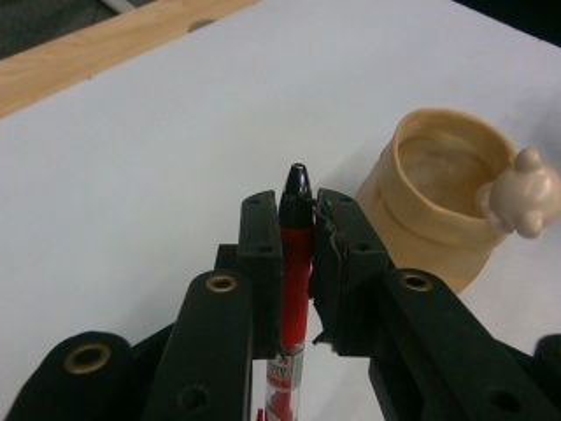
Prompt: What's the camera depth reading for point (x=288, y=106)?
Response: 12.4 inches

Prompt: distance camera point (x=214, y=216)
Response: 9.5 inches

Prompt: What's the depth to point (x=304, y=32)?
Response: 15.2 inches

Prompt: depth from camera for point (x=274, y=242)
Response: 3.3 inches

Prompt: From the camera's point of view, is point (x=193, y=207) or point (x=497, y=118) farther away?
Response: Point (x=497, y=118)

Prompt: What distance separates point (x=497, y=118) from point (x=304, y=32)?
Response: 7.8 inches

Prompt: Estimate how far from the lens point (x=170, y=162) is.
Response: 10.3 inches

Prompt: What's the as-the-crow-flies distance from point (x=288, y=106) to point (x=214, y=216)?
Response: 4.9 inches

